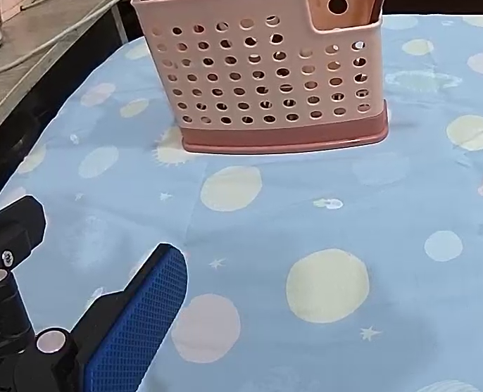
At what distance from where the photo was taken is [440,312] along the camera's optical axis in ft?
0.770

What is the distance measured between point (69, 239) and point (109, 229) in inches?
1.63

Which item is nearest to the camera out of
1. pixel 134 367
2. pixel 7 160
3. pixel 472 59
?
pixel 134 367

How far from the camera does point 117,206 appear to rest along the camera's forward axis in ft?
1.226

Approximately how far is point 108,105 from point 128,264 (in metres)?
0.237

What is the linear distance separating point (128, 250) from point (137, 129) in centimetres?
15.4

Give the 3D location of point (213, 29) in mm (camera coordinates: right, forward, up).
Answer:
(-24, 298, 117)

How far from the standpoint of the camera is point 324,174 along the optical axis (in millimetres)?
334

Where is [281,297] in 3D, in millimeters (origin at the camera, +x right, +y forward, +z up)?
(24, 275, -65)

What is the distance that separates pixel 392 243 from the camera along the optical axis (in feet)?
0.907

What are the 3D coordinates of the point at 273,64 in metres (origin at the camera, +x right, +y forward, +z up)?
(0.022, 0.309, 0.096)

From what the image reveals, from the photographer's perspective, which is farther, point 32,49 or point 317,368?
point 32,49

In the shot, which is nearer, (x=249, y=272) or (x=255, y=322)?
(x=255, y=322)

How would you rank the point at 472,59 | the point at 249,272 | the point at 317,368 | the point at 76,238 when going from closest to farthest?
the point at 317,368 < the point at 249,272 < the point at 76,238 < the point at 472,59

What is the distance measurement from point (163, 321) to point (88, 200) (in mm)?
314

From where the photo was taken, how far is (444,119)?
34.0 cm

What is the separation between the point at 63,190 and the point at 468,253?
0.358 m

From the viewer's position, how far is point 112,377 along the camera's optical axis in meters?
0.077

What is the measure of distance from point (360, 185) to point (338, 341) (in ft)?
0.408

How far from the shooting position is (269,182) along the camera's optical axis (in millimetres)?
345

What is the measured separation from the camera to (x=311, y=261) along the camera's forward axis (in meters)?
0.287

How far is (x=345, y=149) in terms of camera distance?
1.144 ft
